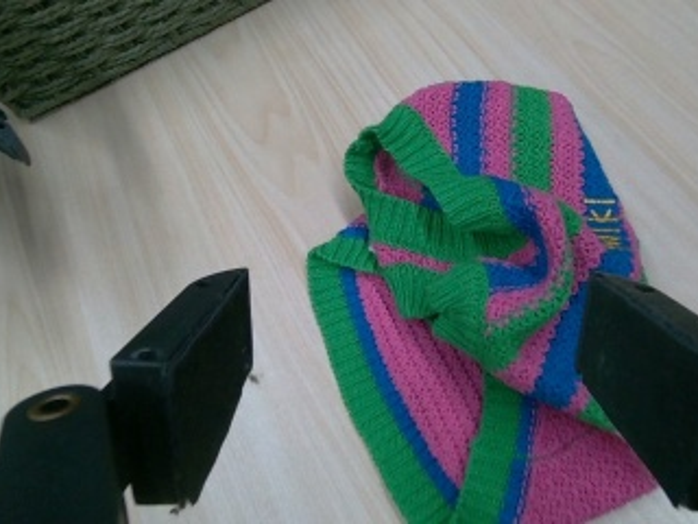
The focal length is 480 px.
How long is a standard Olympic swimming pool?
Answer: 50 metres
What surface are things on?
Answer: A pale wood-grain surface
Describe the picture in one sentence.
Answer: A crumpled pink, blue and green striped knit lies between two black gripper fingers, with part of a dark green woven object at the top left.
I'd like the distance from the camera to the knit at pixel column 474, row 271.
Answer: From the lens, the knit at pixel column 474, row 271 is about 17.8 centimeters away.
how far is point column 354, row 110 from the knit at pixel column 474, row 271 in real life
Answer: Straight-line distance, the knit at pixel column 474, row 271 to point column 354, row 110: 14.1 centimeters.
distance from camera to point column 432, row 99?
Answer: In this image, the depth of point column 432, row 99 is roughly 22.6 centimeters.
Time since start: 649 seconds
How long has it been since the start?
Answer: It has been 649 seconds since the start.
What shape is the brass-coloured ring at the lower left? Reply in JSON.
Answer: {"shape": "round"}
